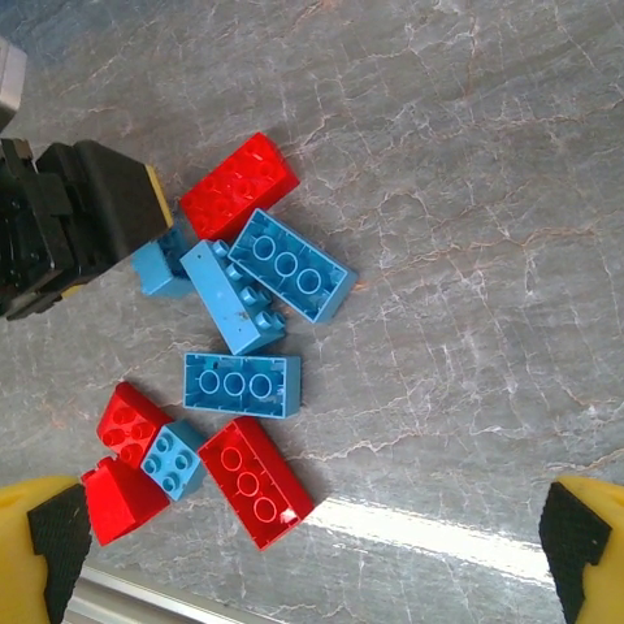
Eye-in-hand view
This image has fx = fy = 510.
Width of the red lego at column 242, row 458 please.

Around 37 millimetres across.

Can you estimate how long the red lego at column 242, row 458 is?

63 millimetres end to end.

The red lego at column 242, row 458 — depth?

About 273 millimetres.

